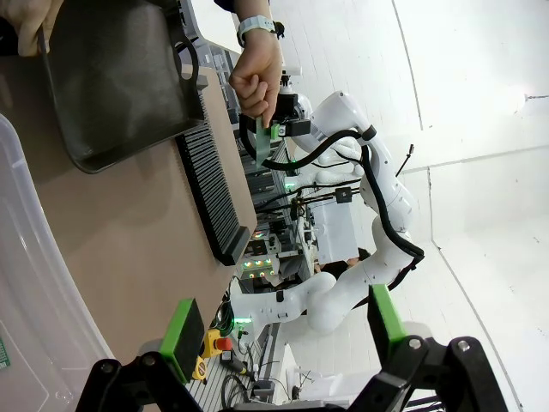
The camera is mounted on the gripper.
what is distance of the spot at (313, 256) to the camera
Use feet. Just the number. 9.9
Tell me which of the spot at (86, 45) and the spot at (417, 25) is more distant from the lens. spot at (417, 25)
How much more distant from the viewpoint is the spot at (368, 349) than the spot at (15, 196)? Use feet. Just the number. 10.1
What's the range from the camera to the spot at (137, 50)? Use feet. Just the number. 1.7
